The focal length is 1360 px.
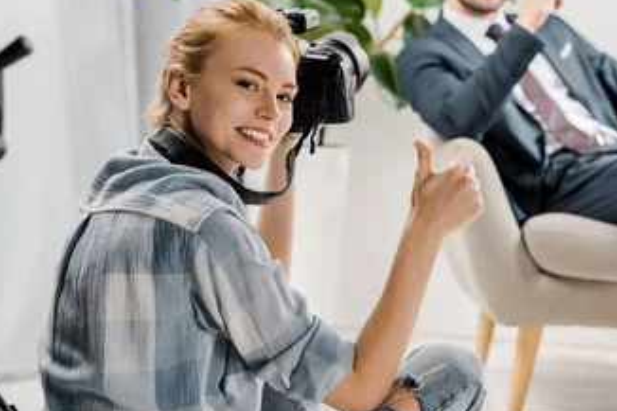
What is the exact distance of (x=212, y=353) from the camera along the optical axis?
145 centimetres

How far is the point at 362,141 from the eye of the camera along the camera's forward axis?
3.74m

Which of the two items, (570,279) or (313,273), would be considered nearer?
(570,279)

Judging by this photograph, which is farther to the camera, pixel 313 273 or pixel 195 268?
pixel 313 273

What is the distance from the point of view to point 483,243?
269 cm

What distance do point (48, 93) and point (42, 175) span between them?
184 millimetres

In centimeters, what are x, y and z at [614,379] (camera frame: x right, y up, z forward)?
(71, -41, 313)

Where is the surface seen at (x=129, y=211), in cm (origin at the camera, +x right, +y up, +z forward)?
(-18, -1, 141)

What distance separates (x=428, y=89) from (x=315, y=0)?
539mm

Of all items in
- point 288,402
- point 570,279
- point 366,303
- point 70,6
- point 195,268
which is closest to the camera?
point 195,268

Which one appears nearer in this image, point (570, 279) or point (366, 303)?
point (570, 279)

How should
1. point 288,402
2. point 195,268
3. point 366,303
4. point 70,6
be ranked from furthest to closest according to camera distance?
point 366,303 → point 70,6 → point 288,402 → point 195,268

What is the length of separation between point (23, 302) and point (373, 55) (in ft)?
3.35

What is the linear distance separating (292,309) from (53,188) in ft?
6.05

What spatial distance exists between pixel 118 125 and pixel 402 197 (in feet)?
2.72

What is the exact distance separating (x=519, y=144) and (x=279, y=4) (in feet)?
2.41

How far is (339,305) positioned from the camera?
3829 mm

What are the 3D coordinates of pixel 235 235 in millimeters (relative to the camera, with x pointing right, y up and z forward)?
(-74, -31, 1386)

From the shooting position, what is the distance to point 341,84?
1634 millimetres

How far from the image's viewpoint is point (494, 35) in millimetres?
3015

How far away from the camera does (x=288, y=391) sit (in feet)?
4.62

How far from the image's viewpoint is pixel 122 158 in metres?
1.49

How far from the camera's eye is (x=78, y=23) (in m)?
3.23
